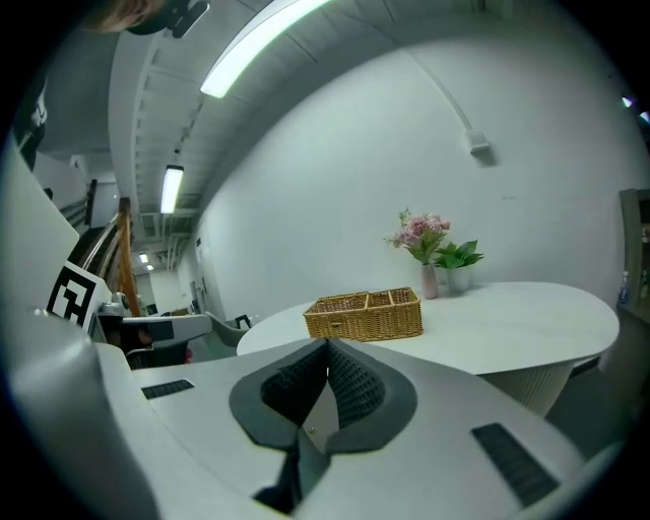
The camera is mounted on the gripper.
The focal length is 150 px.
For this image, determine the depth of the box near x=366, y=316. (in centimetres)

37.0

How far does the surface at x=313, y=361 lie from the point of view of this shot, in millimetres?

90

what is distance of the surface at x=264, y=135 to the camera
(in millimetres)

1152

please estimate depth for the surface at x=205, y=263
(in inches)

96.2

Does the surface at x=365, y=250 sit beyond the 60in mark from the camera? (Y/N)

N.

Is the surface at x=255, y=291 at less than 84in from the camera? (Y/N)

Y.

